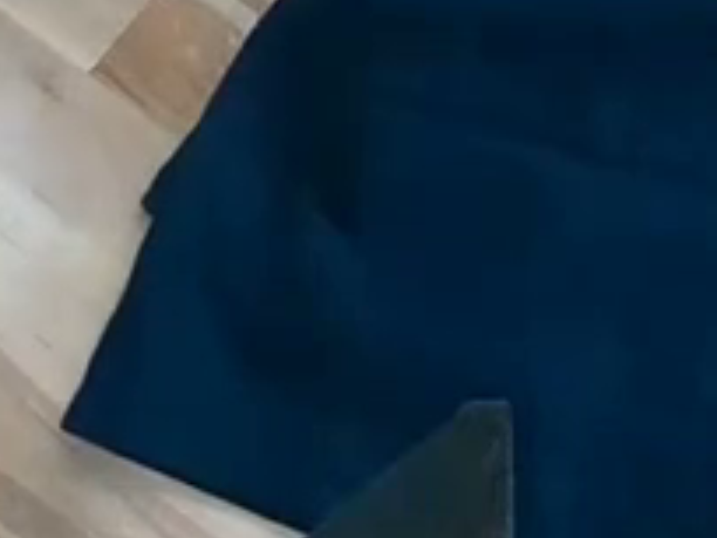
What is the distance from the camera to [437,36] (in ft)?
0.994

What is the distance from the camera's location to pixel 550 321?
0.985 feet

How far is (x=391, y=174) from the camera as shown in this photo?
12.35 inches

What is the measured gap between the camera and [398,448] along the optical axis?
0.306 metres

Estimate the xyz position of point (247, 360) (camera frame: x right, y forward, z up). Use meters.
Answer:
(-0.028, 0.321, -0.025)

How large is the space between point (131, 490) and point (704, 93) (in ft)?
0.617

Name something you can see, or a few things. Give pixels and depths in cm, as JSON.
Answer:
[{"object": "navy cloth", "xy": [609, 219], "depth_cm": 30.0}]

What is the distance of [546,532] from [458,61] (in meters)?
0.125

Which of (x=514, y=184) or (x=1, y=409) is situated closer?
(x=514, y=184)

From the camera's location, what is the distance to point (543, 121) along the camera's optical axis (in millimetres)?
303

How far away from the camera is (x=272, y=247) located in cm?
32.6

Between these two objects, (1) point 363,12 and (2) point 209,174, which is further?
(2) point 209,174

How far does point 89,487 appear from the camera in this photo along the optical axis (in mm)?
329

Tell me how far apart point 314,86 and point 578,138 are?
0.247ft

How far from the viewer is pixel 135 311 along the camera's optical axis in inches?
13.09

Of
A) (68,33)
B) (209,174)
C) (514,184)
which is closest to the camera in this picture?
(514,184)

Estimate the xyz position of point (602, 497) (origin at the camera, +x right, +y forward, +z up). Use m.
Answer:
(0.063, 0.288, -0.059)

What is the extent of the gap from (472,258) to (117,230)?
106 mm
